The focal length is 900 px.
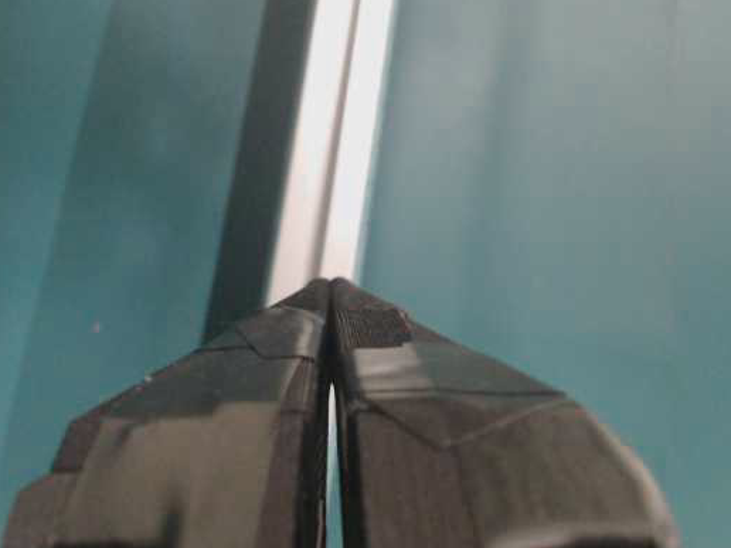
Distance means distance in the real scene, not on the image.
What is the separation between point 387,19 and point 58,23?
148 mm

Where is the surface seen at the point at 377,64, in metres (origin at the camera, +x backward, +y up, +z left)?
(-0.407, 0.095, -0.005)

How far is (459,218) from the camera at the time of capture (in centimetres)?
40.6

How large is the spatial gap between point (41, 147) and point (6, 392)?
104 mm

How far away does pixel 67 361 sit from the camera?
35.2 cm

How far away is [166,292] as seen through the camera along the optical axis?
0.367 metres

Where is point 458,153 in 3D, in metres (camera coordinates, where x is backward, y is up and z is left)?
(-0.415, 0.055, -0.043)

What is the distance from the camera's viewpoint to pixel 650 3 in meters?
0.455

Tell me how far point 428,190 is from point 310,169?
55 millimetres

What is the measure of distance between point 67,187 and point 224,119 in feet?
0.241

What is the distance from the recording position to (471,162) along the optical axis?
16.35 inches

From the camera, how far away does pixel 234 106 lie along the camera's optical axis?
0.395 metres

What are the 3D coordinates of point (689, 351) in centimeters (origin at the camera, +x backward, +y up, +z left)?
(-40.8, -3.5, -14.4)

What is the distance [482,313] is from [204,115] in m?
0.149

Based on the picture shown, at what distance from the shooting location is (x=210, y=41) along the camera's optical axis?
1.319ft

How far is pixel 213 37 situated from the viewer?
1.321 feet

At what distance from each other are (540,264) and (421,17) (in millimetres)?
132

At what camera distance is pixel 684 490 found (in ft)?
1.280
